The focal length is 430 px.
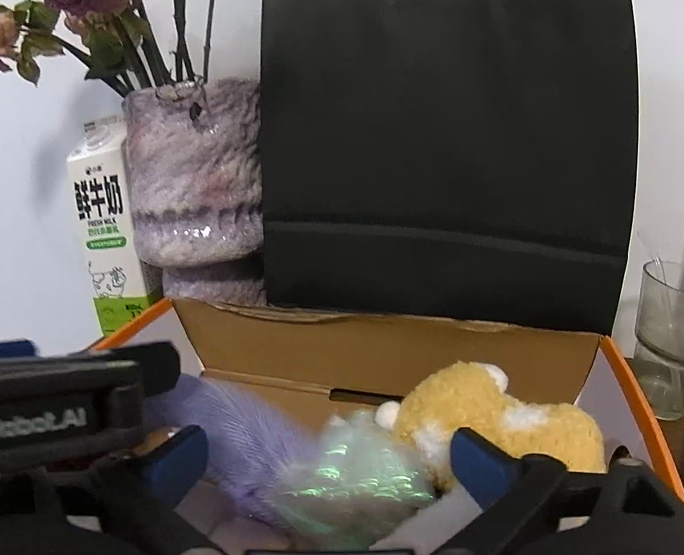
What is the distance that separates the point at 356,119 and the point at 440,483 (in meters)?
0.23

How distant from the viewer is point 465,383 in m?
0.19

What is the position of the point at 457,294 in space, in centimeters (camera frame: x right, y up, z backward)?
(7.9, -1.1, -28.9)

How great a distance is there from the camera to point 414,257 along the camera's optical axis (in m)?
0.29

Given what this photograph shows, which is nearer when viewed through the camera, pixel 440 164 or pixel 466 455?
pixel 466 455

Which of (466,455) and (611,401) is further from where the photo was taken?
(611,401)

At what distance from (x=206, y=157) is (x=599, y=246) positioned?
11.09 inches

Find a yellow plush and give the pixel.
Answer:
(481,422)

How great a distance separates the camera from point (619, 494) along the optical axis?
6.5 centimetres

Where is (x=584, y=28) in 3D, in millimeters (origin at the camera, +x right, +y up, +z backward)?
(145, 155, -201)

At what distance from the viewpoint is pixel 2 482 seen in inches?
2.38

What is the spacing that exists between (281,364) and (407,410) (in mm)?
155

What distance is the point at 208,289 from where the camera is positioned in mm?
357

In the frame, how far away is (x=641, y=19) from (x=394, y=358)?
0.37m

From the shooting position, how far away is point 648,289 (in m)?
0.27

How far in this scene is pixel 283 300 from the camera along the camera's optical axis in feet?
1.08

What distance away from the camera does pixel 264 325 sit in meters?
0.32
